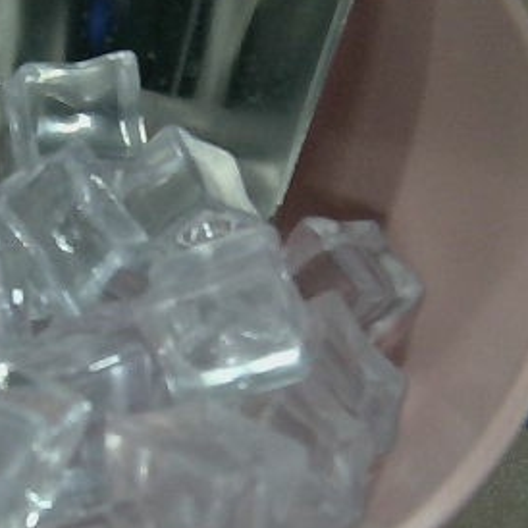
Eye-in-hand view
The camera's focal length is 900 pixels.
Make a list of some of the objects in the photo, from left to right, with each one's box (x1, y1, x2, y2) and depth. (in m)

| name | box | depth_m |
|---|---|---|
| clear ice cube | [4, 52, 145, 168] | 0.196 |
| clear ice cube | [285, 216, 422, 351] | 0.182 |

